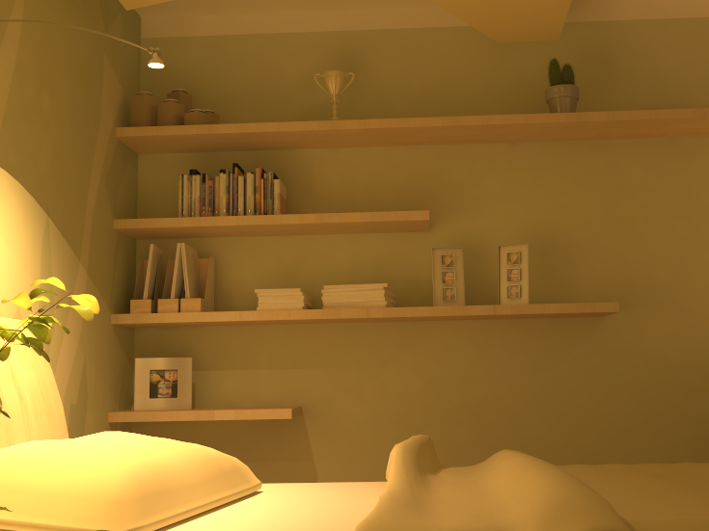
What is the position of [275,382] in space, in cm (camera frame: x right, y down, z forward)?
(-35, 51, 380)

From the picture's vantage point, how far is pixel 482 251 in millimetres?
3802

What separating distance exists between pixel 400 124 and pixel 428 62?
1.66 feet

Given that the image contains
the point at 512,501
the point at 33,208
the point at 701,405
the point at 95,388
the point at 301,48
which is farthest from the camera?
the point at 301,48

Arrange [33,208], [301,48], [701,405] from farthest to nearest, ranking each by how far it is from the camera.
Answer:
1. [301,48]
2. [701,405]
3. [33,208]

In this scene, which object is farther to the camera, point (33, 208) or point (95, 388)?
point (95, 388)

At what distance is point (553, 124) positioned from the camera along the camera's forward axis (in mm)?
3582

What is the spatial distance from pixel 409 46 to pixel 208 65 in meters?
0.94

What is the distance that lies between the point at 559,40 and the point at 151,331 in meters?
2.28

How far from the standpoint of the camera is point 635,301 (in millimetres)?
3724

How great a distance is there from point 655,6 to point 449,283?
5.36ft

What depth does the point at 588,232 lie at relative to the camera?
149 inches

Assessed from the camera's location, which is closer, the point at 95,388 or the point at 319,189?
the point at 95,388

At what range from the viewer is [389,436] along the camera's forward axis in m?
3.73

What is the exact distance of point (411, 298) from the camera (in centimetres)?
380

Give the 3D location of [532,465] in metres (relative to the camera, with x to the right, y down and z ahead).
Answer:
(0.41, 0.46, 1.95)

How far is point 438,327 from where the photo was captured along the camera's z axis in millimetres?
3775

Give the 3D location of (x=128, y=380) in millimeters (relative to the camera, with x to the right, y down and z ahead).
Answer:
(-985, 501, 3783)

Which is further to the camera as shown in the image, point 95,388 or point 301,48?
point 301,48

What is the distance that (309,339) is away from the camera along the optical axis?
3.81 m

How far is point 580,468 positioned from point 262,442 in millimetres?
1707

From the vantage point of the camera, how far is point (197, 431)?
3.80 metres

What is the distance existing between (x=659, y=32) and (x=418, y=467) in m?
2.61
